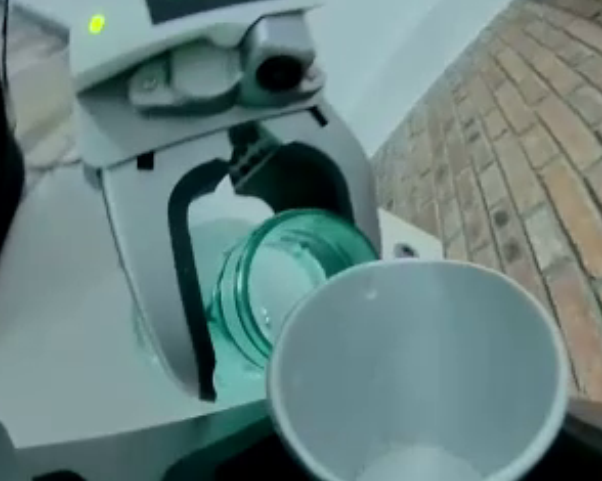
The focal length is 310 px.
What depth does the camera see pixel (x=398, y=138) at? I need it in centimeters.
Approximately 116.5cm.
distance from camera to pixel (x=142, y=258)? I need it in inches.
Depth: 4.4in.
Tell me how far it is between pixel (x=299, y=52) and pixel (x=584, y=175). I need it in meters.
My estimate is 0.444m.
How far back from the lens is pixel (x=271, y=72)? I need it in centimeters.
I'd estimate 11.2cm.
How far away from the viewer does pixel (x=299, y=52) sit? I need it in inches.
The depth is 4.2in.
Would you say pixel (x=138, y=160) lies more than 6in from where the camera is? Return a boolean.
False
